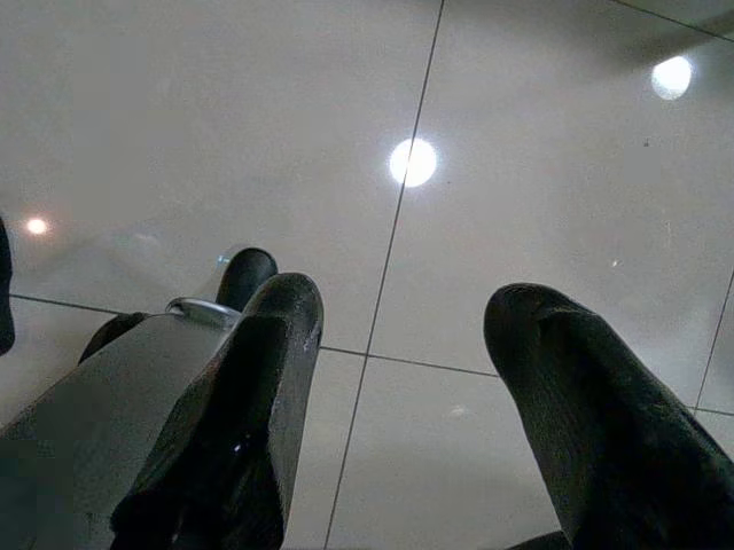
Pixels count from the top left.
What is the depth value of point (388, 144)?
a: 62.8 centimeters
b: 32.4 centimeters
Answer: a
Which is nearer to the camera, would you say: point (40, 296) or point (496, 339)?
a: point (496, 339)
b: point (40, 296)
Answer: a
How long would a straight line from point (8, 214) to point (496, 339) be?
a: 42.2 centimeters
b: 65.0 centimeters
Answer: b
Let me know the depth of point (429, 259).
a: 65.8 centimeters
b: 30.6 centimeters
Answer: a
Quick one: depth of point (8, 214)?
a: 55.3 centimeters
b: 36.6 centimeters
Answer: a
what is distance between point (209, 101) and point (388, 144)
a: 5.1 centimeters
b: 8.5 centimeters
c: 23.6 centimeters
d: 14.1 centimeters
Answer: c
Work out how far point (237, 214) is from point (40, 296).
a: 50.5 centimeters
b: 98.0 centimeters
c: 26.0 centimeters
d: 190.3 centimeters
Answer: c
